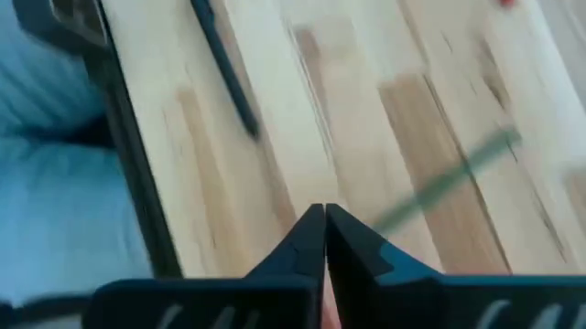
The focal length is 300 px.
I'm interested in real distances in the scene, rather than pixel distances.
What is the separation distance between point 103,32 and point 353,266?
0.243 metres

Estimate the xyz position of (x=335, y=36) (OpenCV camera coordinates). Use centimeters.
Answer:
(2.8, -9.6, 22.0)

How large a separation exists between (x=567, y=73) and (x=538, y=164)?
67 mm

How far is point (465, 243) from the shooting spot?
205mm

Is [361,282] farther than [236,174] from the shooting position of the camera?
No

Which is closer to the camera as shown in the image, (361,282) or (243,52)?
(361,282)

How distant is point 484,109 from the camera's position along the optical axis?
20.9 centimetres

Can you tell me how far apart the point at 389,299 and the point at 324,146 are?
172 mm

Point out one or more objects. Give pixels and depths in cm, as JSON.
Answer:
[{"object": "dark pen", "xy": [224, 68], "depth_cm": 22.2}, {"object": "green pencil", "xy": [450, 183], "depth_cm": 20.8}]

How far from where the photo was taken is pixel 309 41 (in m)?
0.222

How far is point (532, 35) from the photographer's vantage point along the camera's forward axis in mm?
209

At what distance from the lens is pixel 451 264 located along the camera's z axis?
0.674ft

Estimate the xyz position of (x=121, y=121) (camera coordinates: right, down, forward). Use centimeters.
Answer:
(-13.3, -3.3, 22.1)

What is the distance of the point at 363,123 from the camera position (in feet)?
0.707

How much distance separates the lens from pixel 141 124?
9.01 inches

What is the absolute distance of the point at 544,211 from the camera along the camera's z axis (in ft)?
0.662

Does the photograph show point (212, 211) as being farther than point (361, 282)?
Yes

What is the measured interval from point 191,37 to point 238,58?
4.2cm
